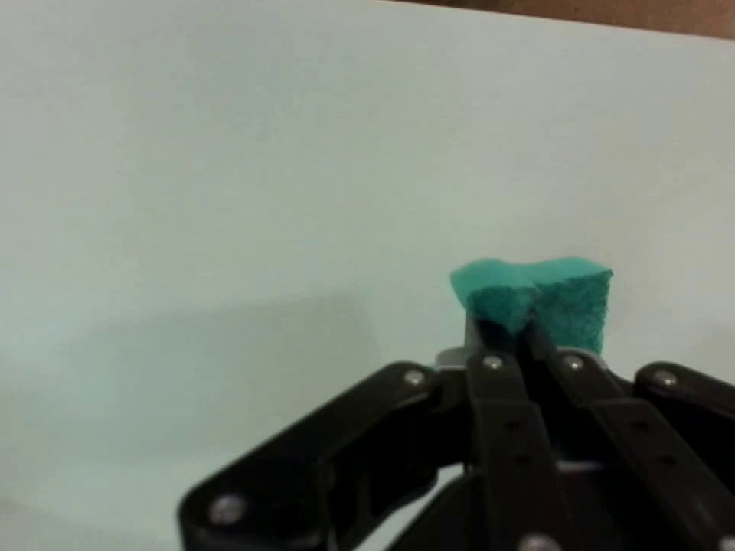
Find the distance between the point at x=219, y=165 and the camera. I need it in centimetres. 22.7
Between the point at x=57, y=27 and the point at x=576, y=492, which is nearer the lens? point at x=576, y=492
What is the distance between the point at x=519, y=24 and the point at x=5, y=66, measured point to point in centimetres? 19.6
Tell me the distance from the viewpoint to the point at x=519, y=24. I need it in centimetres. 21.7
